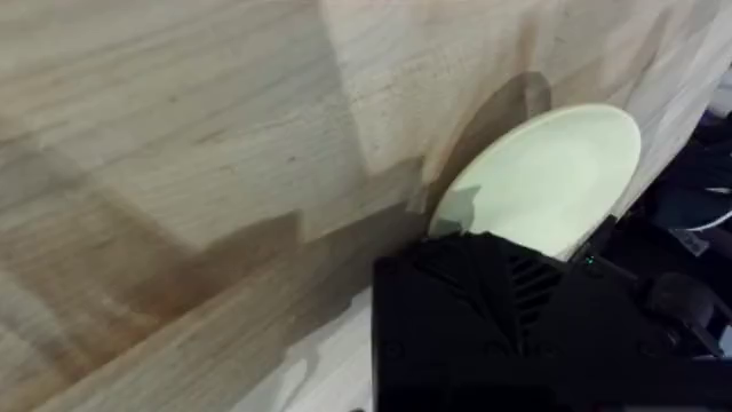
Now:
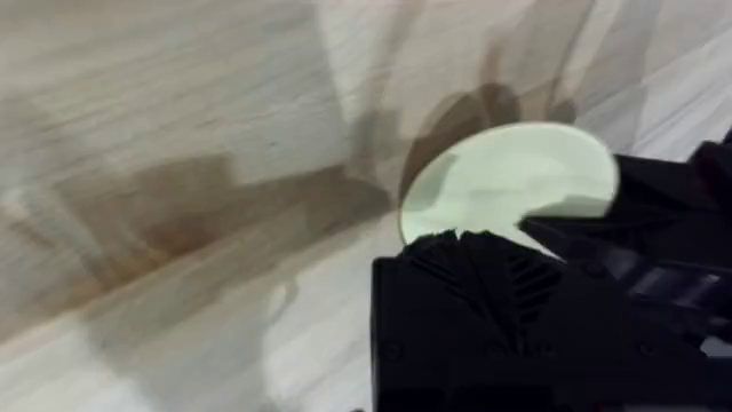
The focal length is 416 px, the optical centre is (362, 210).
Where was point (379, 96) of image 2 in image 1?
[414, 93]
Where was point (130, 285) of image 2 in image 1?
[108, 366]
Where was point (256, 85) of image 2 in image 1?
[275, 80]
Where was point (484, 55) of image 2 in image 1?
[519, 42]
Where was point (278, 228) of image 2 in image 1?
[296, 265]
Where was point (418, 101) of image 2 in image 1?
[452, 97]
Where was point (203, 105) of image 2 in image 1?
[204, 110]
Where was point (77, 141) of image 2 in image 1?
[16, 172]
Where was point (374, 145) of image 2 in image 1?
[405, 154]
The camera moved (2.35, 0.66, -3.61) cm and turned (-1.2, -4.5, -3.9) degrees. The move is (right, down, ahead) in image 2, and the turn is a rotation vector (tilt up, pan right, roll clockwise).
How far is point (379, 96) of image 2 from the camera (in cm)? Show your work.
Same point in image 1: (414, 93)
Lens distortion: small
Corrected for the turn = (414, 93) rotated by (1.2, 4.5, 3.9) degrees = (456, 87)
Disparity in x = 456 − 379 = 77 px
Pixels from centre = 456 − 362 = 94 px
Depth = (focal length × move right − pixels from centre × move ahead) / disparity = (416 × 2.35 − 94 × (-3.61)) / 77 = (977.6 − (-339.34)) / 77 = 1316.94 / 77 = 17.1 cm
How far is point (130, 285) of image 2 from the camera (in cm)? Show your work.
Same point in image 1: (108, 366)
Lens distortion: small
Corrected for the turn = (108, 366) rotated by (1.2, 4.5, 3.9) degrees = (143, 334)
Disparity in y = 334 − 285 = 49 px
Pixels from centre = 334 − 210 = 124 px
Depth = (focal length × move down − pixels from centre × move ahead) / disparity = (416 × 0.66 − 124 × (-3.61)) / 49 = (274.56 − (-447.64)) / 49 = 722.2 / 49 = 14.7 cm
